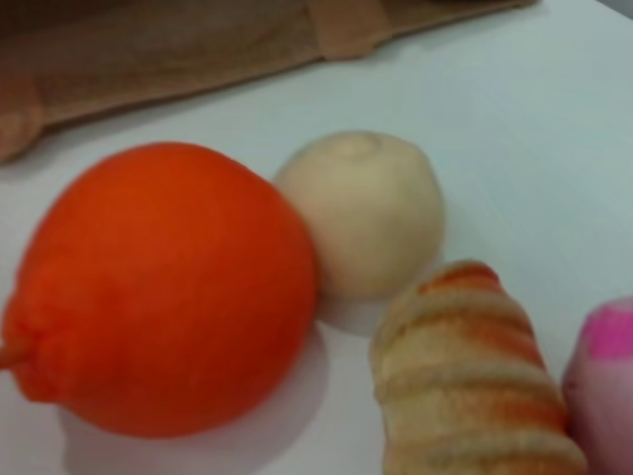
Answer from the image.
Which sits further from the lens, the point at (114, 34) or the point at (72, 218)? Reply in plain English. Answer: That would be the point at (114, 34).
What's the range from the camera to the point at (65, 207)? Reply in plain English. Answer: About 198 millimeters from the camera.
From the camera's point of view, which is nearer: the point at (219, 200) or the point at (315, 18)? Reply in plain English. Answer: Should be the point at (219, 200).
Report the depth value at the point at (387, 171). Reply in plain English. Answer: The point at (387, 171) sits about 231 millimeters away.
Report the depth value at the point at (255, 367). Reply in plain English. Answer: Roughly 201 millimeters from the viewpoint.
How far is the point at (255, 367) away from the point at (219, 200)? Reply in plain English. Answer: Best guess: 45 millimeters.
